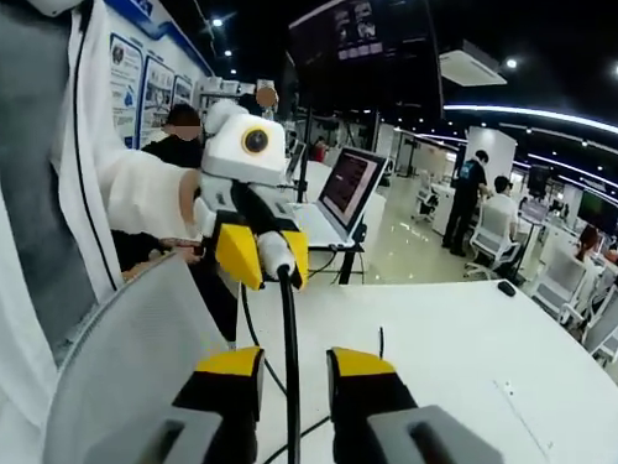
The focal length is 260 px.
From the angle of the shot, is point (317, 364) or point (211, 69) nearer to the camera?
point (317, 364)

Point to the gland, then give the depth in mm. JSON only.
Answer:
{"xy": [273, 260], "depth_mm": 156}

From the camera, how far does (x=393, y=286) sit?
0.807 meters

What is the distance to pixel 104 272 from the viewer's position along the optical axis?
231 mm

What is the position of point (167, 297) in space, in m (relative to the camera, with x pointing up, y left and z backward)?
(-0.092, 0.199, -0.322)

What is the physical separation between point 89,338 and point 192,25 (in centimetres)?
381.7

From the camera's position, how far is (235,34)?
9.931ft

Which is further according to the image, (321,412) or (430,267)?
(430,267)

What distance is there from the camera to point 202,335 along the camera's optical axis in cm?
38.4

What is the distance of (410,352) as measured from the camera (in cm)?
52.7

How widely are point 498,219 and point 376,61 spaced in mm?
2586

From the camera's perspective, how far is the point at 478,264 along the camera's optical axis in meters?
2.941

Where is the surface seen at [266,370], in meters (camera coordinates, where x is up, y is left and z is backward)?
(-0.260, 0.078, -0.437)

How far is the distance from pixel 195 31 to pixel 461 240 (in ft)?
15.904

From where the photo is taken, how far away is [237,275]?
6.26 inches

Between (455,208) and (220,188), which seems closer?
(220,188)

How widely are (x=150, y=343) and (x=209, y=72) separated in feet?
16.362

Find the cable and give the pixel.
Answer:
(292, 394)

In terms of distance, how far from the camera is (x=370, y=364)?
8.9cm
